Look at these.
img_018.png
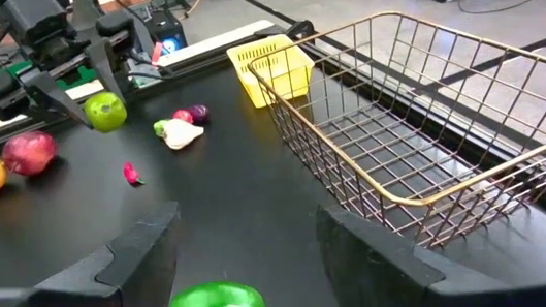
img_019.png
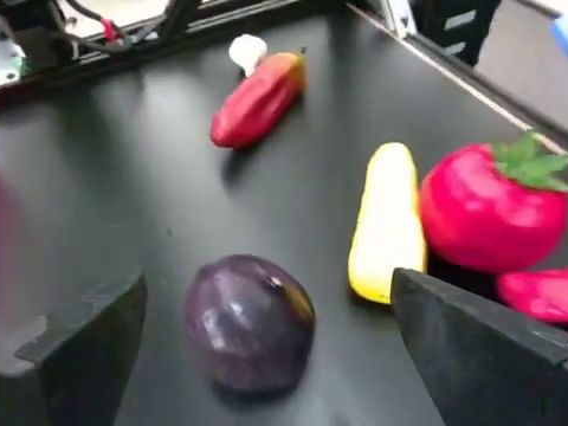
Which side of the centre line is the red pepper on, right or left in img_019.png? right
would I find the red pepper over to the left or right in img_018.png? left
